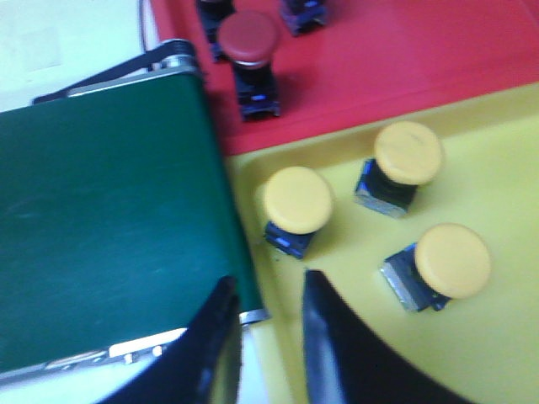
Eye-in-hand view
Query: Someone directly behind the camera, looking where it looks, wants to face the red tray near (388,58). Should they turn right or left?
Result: Right
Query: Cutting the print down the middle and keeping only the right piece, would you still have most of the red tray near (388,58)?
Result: Yes
